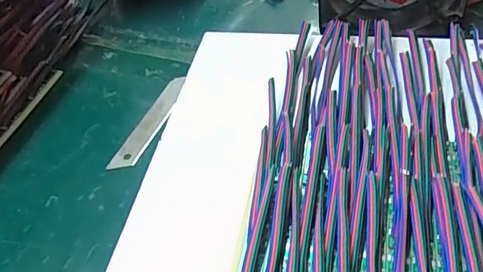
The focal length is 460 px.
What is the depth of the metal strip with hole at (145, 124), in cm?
34.9
